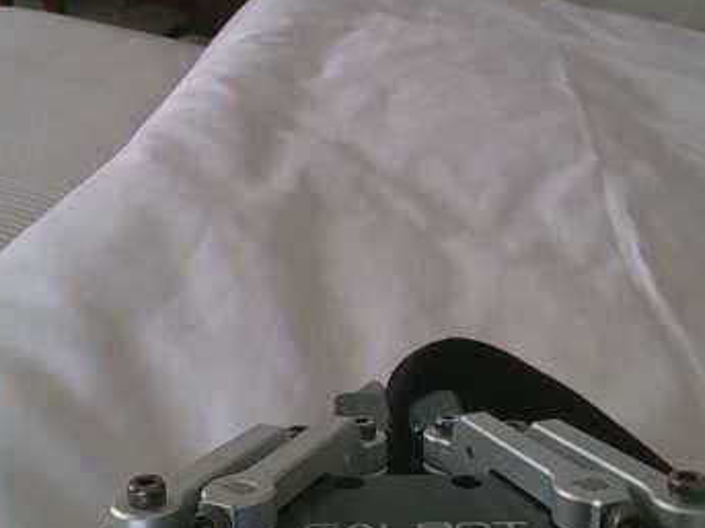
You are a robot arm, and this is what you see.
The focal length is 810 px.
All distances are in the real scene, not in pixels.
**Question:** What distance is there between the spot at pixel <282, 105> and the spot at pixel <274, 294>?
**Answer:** around 27.2 centimeters

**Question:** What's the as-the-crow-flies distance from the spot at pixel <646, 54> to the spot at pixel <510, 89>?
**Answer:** around 37.2 centimeters

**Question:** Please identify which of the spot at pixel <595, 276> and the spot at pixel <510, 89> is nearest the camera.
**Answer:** the spot at pixel <595, 276>

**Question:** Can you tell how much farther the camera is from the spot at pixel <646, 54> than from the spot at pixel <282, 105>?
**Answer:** around 37.7 centimeters

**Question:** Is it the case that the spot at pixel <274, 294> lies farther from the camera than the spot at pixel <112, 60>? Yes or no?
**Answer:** no

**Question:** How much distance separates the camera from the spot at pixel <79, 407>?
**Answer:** around 26.2 centimeters

